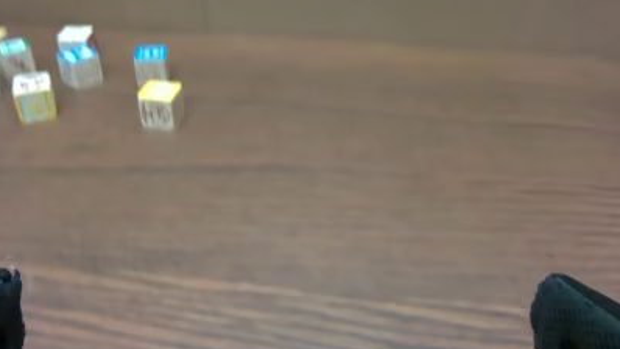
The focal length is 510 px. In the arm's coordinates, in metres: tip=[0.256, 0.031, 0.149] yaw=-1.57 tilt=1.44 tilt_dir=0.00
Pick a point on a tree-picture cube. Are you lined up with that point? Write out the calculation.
Tree-picture cube: pixel (151, 53)
Spot straight below the gripper: below the picture
Offset right in the picture ≈ -0.136 m
Offset up in the picture ≈ 0.383 m
Picture right, in the arm's axes = (cos(yaw), sin(yaw)) = (cos(-1.57), sin(-1.57)) = (0.001, -1.000)
Picture up, in the arm's axes = (-sin(yaw), cos(yaw)) = (1.000, 0.001)
Move = offset right * picture right + offset up * picture up = -0.136 * (0.001, -1.000) + 0.383 * (1.000, 0.001) = (0.383, 0.136) m
Target = tip + move = (0.256, 0.031) + (0.383, 0.136) = (0.639, 0.167) m
Distance to move = sqrt(0.383^2 + 0.136^2) = 0.406 m
Lined up (within 0.02 m)? 0.406 >= 0.02, so no
